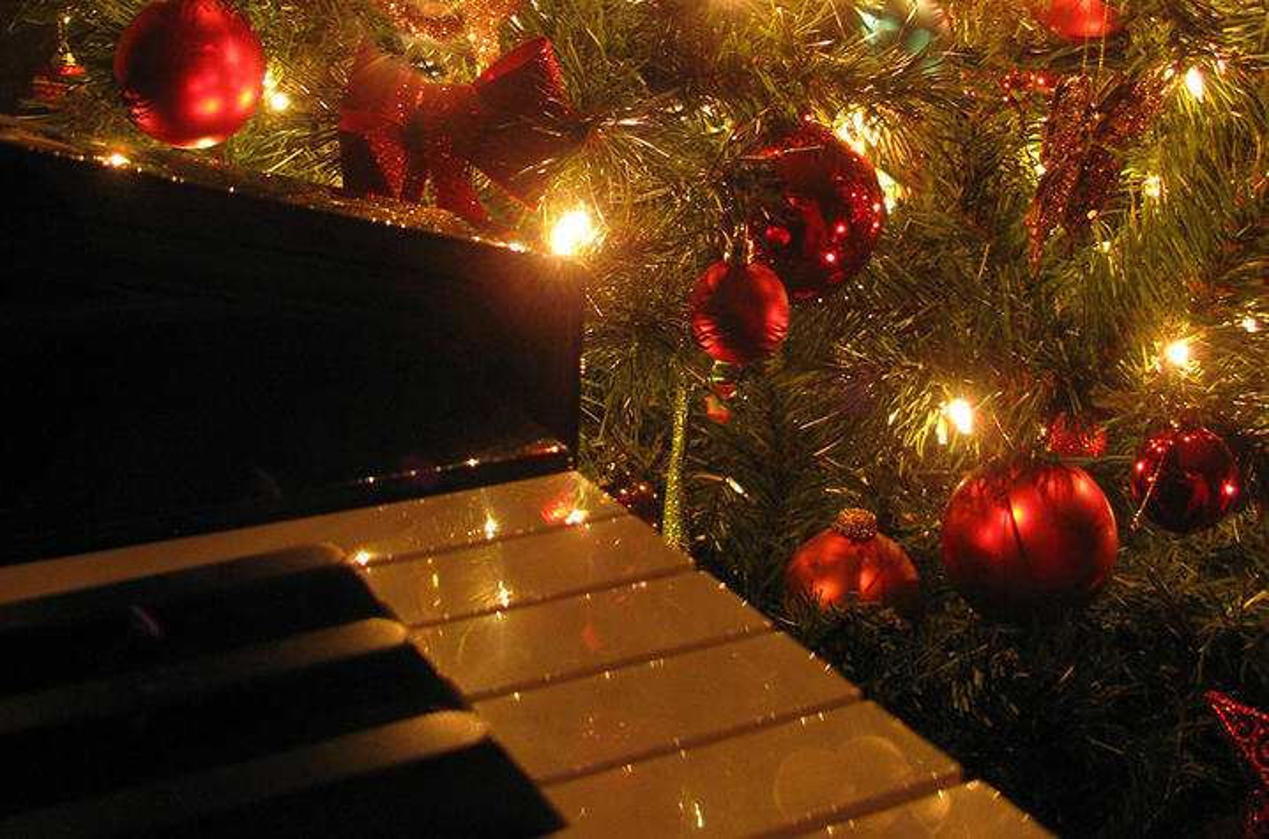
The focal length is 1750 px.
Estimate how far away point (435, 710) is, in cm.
41.0
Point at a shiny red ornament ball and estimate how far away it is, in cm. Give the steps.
Position in the image: (817, 211)
Endpoints: (813, 295), (822, 126)
Size in pixels = √((822 - 813)² + (295 - 126)²) = 169 px
True size ≈ 6.1 cm
Depth = focal length · true size / size in pixels = 1750 · 6.1 / 169 = 63.2 cm
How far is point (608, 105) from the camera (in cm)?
62.2
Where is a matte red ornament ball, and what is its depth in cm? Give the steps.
Position in the image: (1029, 539)
Endpoints: (942, 550), (1114, 527)
Size in pixels = √((1114 - 942)² + (550 - 527)²) = 174 px
True size ≈ 6.4 cm
Depth = focal length · true size / size in pixels = 1750 · 6.4 / 174 = 64.4 cm
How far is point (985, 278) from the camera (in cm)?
69.1
